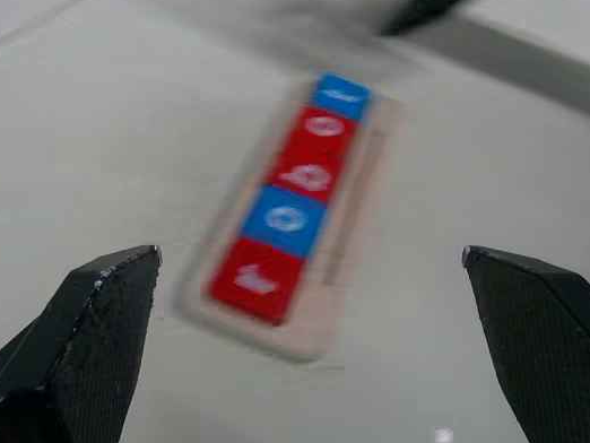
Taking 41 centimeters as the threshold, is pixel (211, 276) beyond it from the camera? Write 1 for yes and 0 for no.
0
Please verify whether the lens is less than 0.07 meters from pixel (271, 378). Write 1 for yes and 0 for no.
0
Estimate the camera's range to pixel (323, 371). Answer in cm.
It's about 16.2 centimeters away.
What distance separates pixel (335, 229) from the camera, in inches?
Maybe 7.8 inches.
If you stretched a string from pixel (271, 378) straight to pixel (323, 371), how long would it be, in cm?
Approximately 2.0 centimeters.
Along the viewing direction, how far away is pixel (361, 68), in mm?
Around 275 millimeters.
